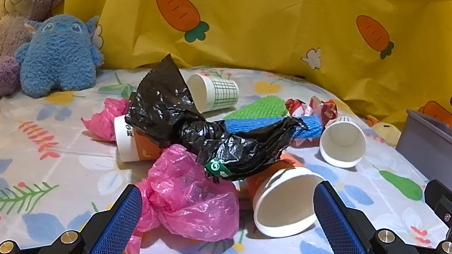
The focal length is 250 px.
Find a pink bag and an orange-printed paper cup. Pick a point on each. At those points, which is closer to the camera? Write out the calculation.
Pink bag: at (195, 207), depth ≈ 17.2 cm
Orange-printed paper cup: at (282, 193), depth ≈ 19.4 cm
Depths: 17.2 < 19.4
Closer to the camera: pink bag
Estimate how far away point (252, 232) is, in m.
0.214
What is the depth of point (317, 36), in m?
0.553
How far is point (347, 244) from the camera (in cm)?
7.5
